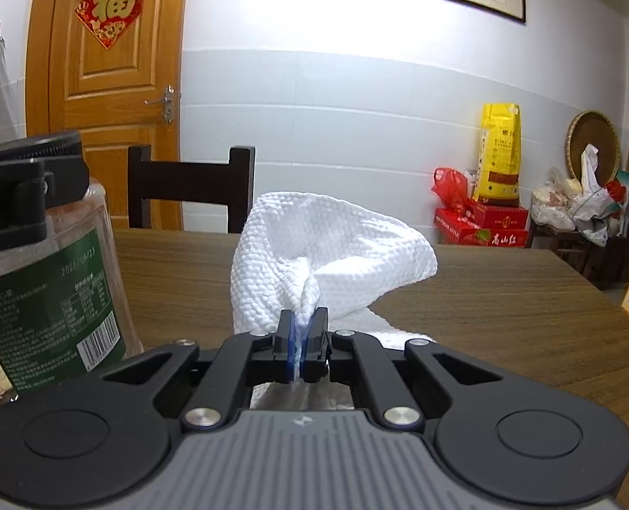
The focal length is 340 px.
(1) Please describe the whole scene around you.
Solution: I'm at a brown wooden table in a room with white walls, and my dark gripper jaws are closed on a white, textured cloth or tissue. A clear container with a green label and a black top stands at the left, and a dark chair back shows behind the table. In the background are a wooden door with a red decoration, and a yellow bag sitting near red boxes.
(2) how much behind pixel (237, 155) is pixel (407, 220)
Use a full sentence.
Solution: Taking pixel (237, 155) as the reference, pixel (407, 220) is farther away by 3.2 feet.
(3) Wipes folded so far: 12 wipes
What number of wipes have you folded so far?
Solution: 12 wipes
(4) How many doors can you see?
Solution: I can see one door.
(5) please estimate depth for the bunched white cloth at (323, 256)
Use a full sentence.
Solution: Seen from the camera, the bunched white cloth at (323, 256) lies at a depth of 0.6 feet.
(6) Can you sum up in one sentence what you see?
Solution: My gripper is pinching a textured white cloth or tissue above a brown wooden table, with a clear container bearing a green label off to the left.
